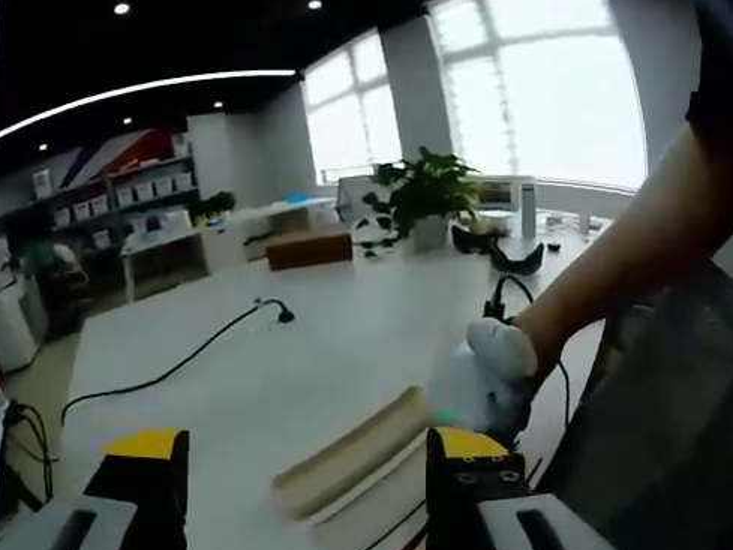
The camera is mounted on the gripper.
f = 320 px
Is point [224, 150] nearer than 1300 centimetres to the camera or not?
Yes
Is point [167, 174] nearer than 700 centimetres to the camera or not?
Yes
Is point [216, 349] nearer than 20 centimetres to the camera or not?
No
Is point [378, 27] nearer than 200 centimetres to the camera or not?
No
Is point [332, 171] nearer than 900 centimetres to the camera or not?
Yes
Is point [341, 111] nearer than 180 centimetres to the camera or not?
No
